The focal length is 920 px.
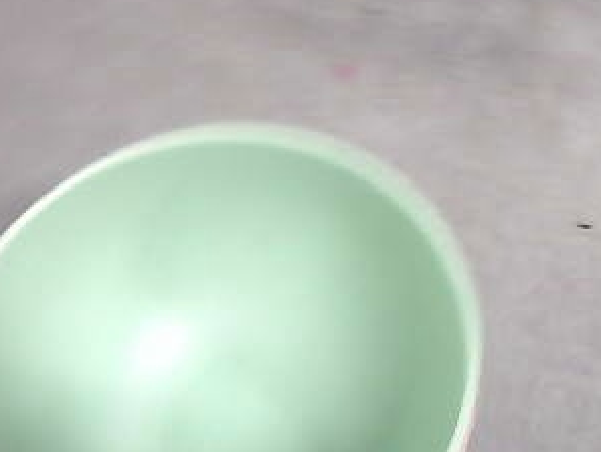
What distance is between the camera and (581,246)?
14.05 inches

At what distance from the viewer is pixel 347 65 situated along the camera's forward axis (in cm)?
43.5

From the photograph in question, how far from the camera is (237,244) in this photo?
315 mm

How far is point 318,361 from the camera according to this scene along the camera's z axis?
306mm

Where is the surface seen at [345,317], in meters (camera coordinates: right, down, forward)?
(0.015, 0.030, 0.303)

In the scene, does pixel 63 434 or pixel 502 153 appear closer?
pixel 63 434

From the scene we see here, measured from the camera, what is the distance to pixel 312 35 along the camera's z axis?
1.481 ft

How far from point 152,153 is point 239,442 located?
9.9 centimetres

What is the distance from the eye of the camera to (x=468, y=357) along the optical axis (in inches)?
10.68

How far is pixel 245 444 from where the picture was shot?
11.99 inches

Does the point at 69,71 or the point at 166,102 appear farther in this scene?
the point at 69,71

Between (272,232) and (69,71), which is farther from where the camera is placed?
(69,71)

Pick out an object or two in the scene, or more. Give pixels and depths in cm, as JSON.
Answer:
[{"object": "green bowl", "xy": [205, 375], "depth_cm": 31.7}]

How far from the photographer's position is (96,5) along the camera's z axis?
0.50 m

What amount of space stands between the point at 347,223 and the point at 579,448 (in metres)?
0.12

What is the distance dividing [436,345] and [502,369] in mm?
66

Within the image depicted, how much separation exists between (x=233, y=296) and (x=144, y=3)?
0.23 m

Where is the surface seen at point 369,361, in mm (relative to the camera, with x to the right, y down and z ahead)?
(22, 44, 296)
